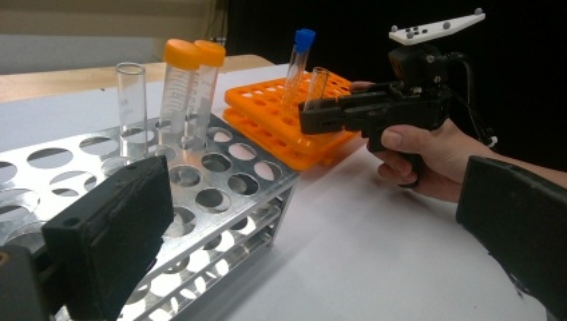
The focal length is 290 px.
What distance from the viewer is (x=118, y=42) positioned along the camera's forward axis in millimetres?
1823

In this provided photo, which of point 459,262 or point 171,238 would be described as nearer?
point 171,238

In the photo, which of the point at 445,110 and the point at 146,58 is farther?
the point at 146,58

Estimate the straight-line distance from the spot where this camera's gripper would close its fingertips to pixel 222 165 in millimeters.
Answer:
88

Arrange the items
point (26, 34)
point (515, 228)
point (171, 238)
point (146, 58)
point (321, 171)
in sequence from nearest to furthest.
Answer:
point (515, 228), point (171, 238), point (321, 171), point (26, 34), point (146, 58)

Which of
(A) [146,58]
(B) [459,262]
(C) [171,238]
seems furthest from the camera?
(A) [146,58]

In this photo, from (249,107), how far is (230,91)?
0.03m

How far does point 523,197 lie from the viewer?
71 mm

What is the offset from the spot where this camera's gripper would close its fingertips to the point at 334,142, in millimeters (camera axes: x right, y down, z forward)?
(50, -23, 227)

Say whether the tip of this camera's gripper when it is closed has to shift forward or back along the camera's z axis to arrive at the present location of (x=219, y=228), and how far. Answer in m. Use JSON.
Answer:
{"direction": "forward", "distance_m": 0.032}

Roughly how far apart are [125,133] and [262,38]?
1408 mm

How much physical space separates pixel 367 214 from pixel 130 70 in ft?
0.81

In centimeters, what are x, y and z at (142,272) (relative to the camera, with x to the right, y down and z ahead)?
(-3.6, 2.8, 7.3)

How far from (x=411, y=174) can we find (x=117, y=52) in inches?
81.77

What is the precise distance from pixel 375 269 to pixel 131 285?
218 millimetres

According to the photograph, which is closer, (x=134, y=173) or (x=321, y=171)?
(x=134, y=173)

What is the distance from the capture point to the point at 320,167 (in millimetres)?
345

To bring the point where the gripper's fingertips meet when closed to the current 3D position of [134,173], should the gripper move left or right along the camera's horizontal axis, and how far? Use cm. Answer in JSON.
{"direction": "left", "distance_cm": 4.9}

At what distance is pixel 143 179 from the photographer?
74 mm

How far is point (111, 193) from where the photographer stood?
0.215ft

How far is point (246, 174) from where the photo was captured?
181 millimetres

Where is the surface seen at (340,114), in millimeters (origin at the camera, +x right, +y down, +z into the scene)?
(54, -44, 277)

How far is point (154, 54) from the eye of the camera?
2035 mm

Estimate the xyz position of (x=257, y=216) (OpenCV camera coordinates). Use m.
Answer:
(-0.017, 0.037, 0.193)

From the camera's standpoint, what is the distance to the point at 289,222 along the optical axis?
26.2cm

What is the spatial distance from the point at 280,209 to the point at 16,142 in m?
0.23

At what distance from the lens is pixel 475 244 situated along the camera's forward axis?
12.16 inches
